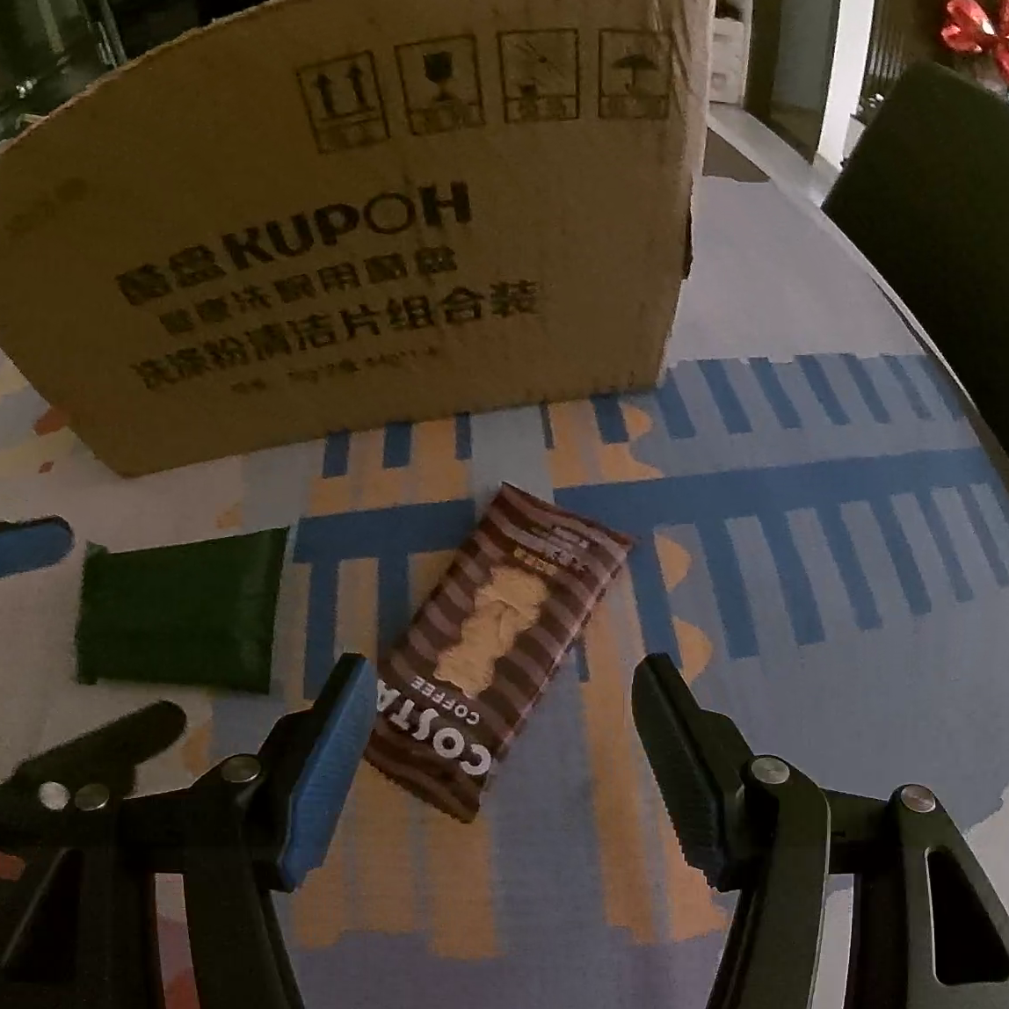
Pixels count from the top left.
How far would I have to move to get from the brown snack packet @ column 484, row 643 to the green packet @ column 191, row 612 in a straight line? 9.5 cm.
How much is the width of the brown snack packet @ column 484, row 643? 4.0 cm.
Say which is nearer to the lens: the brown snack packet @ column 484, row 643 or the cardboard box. The cardboard box.
